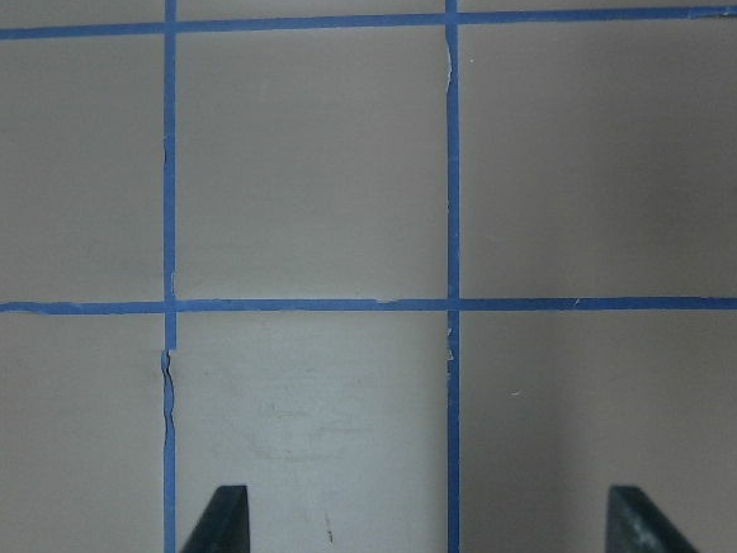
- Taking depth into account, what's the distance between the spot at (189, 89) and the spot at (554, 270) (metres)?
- 0.347 metres.
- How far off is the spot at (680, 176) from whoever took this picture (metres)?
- 0.479 metres.
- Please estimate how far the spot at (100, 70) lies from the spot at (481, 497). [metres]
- 0.491 metres.
